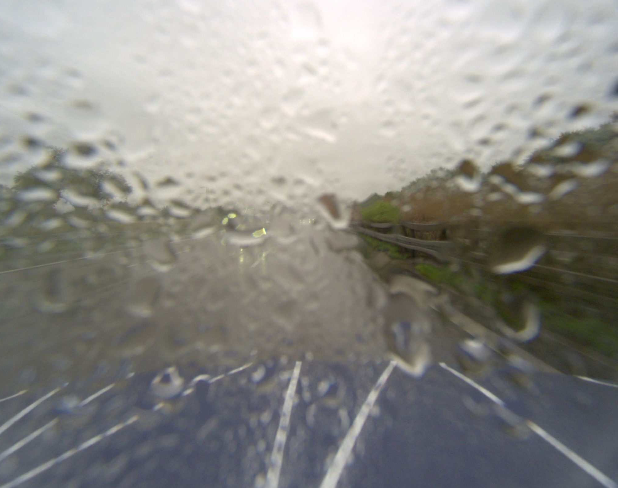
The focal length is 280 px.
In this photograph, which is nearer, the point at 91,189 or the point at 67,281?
the point at 67,281

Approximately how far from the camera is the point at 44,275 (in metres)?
9.02

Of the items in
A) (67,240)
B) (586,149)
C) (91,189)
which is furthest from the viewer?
(91,189)

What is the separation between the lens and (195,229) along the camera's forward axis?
136 ft

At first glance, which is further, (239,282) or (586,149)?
(586,149)

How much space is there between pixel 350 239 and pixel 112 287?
12.5 m

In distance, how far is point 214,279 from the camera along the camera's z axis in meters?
7.83

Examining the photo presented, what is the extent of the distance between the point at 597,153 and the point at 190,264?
135 ft

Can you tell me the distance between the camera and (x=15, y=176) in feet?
131

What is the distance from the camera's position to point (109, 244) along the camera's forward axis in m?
19.7

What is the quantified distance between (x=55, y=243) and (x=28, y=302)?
12937 mm

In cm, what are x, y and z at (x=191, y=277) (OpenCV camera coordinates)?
(-342, 93, 810)

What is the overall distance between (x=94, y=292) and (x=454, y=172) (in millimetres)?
68957

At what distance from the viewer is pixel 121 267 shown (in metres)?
10.5

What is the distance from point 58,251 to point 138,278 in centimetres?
1181

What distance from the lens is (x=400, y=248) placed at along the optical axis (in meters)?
9.13

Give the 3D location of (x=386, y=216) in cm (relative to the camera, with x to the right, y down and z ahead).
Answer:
(324, -121, 1172)

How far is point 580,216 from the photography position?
4.72m

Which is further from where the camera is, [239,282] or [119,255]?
[119,255]

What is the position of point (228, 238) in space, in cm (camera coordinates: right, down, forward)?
(-695, -52, 2383)

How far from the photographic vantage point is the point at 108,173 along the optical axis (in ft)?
160

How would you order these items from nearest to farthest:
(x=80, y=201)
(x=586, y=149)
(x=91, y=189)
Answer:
(x=586, y=149) < (x=80, y=201) < (x=91, y=189)

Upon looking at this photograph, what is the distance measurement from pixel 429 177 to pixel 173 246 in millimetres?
64533
